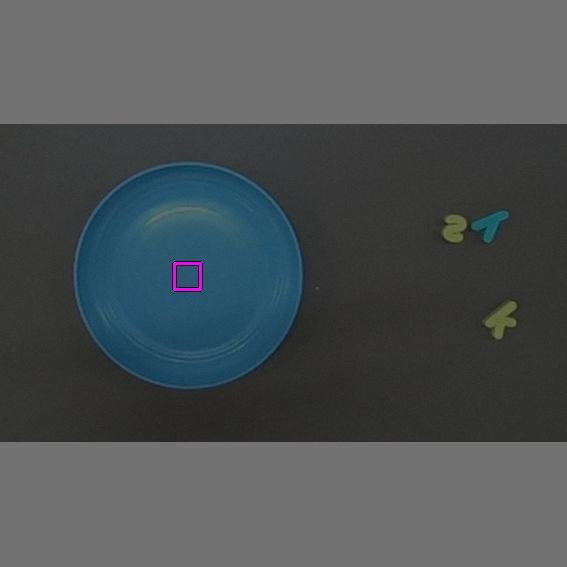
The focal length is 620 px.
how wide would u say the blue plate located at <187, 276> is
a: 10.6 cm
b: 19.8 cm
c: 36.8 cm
b
